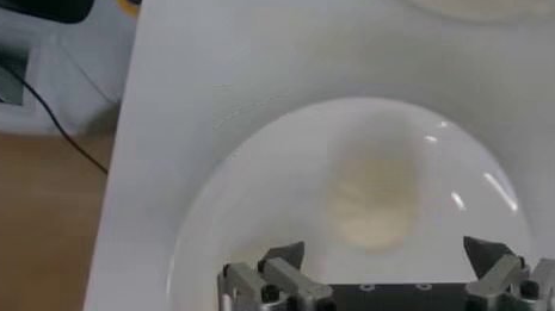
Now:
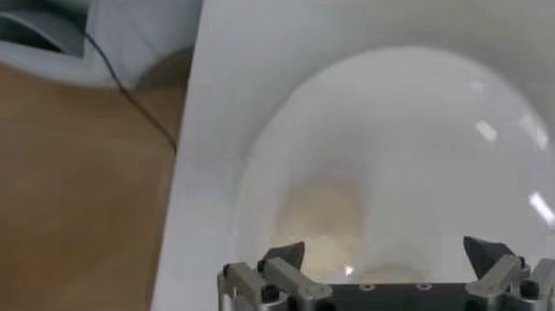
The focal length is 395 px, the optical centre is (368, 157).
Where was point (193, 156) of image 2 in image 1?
[122, 223]
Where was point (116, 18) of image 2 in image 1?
[61, 63]
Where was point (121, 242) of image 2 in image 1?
[65, 302]
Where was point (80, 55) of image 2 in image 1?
[20, 104]
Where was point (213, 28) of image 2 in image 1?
[144, 81]
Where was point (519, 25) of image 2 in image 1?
[473, 70]
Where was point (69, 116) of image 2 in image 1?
[9, 166]
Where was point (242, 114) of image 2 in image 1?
[178, 174]
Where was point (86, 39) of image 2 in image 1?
[26, 86]
